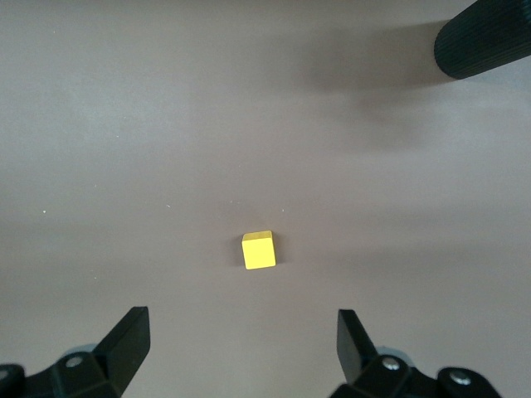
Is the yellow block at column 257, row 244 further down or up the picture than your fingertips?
Up.
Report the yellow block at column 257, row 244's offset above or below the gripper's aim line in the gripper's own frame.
5.2 cm down.
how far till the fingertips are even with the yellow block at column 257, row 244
35.1 cm forward.
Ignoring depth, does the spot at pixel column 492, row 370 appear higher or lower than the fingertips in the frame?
Lower.
